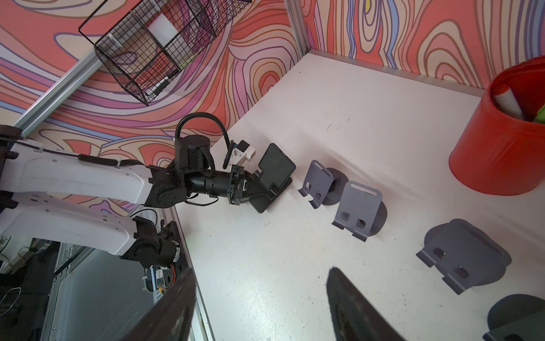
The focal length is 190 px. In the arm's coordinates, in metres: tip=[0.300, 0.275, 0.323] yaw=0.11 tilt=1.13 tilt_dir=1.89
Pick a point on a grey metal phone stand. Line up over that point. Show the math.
Grey metal phone stand: at (472, 262)
Spot straight below the gripper: (335, 308)
Gap right in the image ≈ 0.182 m
Gap up in the image ≈ 0.043 m
Image right, in the arm's axes = (cos(yaw), sin(yaw)) = (cos(0.11), sin(0.11)) = (0.994, 0.110)
Image up, in the arm's axes = (-sin(yaw), cos(yaw)) = (-0.110, 0.994)
Move = gap right · image right + gap up · image up = 0.182 · (0.994, 0.110) + 0.043 · (-0.110, 0.994) = (0.176, 0.063) m
Target = tip + move = (0.300, 0.275) + (0.176, 0.063) = (0.476, 0.338) m
Length of the move = √(0.176² + 0.063²) = 0.187 m
Lined up already (within 0.02 m)? 0.187 ≥ 0.02, so no
